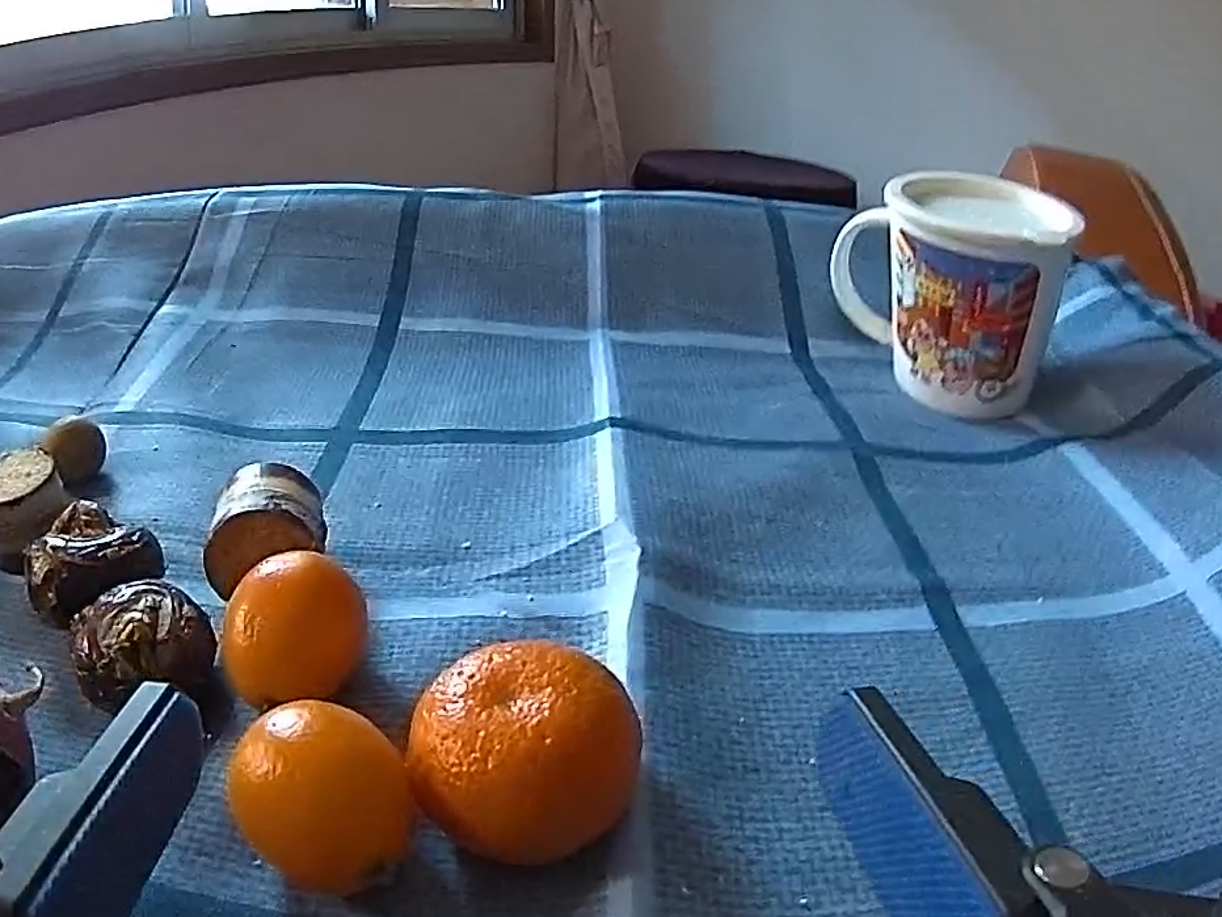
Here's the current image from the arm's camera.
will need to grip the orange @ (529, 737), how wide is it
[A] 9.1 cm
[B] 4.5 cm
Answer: B
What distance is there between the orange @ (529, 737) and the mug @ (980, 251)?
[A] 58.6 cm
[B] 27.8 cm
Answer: B
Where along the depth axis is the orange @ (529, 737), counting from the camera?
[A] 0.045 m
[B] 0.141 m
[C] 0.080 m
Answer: B
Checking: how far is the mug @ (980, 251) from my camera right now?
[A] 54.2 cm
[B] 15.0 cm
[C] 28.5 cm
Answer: C
